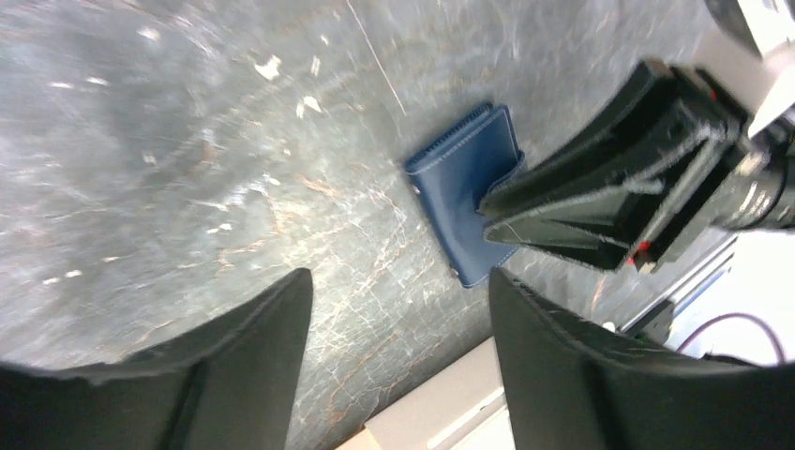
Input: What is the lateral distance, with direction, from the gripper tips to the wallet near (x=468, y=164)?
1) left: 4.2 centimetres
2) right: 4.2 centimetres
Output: 2
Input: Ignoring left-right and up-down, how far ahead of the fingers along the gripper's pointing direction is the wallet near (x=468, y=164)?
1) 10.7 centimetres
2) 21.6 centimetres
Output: 1
